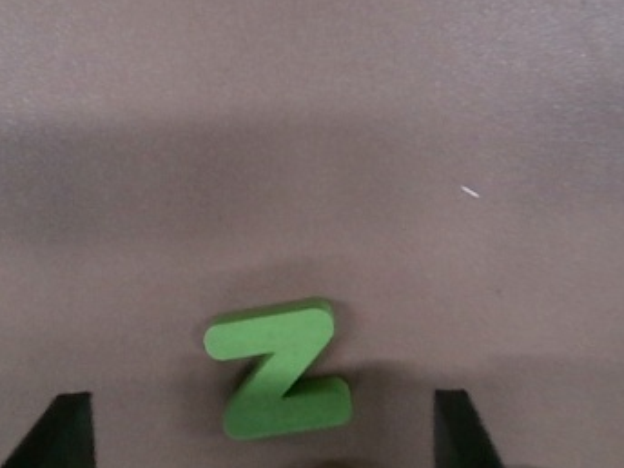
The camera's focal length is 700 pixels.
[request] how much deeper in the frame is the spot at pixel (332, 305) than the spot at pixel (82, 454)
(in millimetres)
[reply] About 26mm.
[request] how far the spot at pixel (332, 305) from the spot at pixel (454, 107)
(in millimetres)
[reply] About 57mm.
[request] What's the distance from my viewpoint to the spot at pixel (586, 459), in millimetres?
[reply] About 180mm.
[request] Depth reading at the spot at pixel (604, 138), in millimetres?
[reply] About 165mm.
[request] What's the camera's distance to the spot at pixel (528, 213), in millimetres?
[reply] About 170mm.
